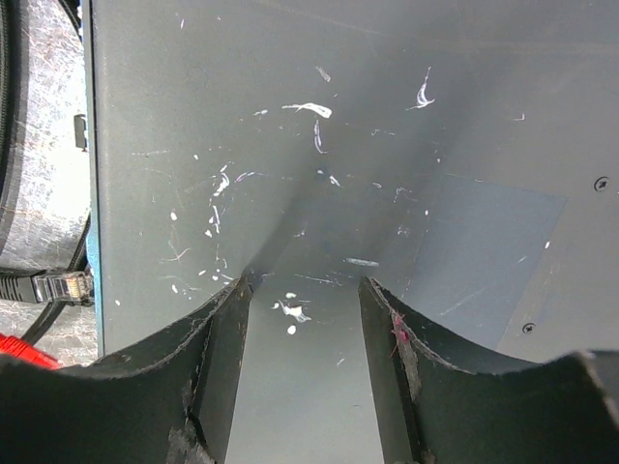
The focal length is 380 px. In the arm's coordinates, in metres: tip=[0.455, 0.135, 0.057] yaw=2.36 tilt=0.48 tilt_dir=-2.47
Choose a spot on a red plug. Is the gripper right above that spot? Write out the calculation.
Red plug: pixel (14, 347)
Where the gripper would land: (302, 278)
Gap right in the picture ≈ -0.157 m
Gap up in the picture ≈ -0.059 m
Picture right, in the arm's axes = (cos(yaw), sin(yaw)) = (cos(2.36), sin(2.36)) = (-0.710, 0.704)
Picture up, in the arm's axes = (-sin(yaw), cos(yaw)) = (-0.704, -0.710)
Move = gap right · picture right + gap up · picture up = -0.157 · (-0.710, 0.704) + (-0.059) · (-0.704, -0.710) = (0.153, -0.069) m
Goal = tip + move = (0.455, 0.135) + (0.153, -0.069) = (0.608, 0.066) m
Length of the move = √(0.153² + (-0.069)²) = 0.168 m
Lined up (within 0.02 m)? 0.168 ≥ 0.02, so no
